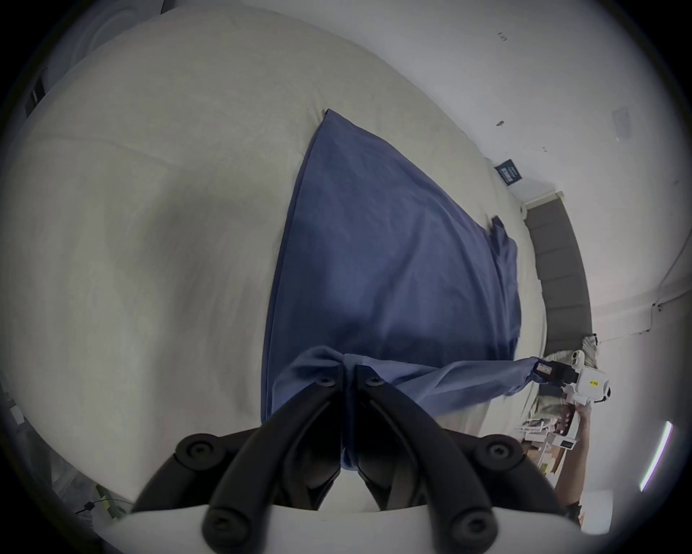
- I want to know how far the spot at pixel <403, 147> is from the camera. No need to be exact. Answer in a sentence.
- Measured from the camera, the spot at pixel <403, 147> is 11 in away.
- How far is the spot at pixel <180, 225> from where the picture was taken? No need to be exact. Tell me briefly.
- The spot at pixel <180, 225> sits 5 in from the camera.
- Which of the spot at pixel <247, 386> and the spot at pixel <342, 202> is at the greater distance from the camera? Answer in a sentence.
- Given the spot at pixel <247, 386> and the spot at pixel <342, 202>, the farther one from the lens is the spot at pixel <342, 202>.
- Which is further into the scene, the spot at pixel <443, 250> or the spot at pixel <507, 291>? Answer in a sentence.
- Between the spot at pixel <443, 250> and the spot at pixel <507, 291>, the more distant from the lens is the spot at pixel <507, 291>.
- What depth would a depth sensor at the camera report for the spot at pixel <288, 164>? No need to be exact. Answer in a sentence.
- The spot at pixel <288, 164> is at a depth of 7 in.
